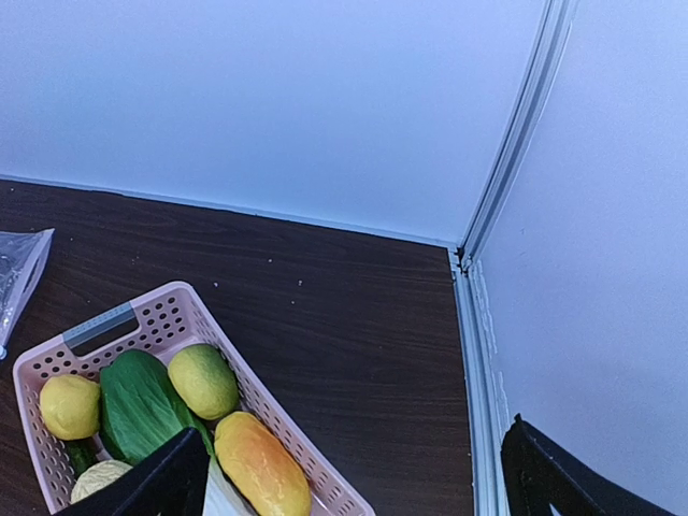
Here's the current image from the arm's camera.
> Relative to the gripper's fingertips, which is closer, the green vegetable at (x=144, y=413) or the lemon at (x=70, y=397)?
the green vegetable
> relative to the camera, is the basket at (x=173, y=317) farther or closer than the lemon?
farther
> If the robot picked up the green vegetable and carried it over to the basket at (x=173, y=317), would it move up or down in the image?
up
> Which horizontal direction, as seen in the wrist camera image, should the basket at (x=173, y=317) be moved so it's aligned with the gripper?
right
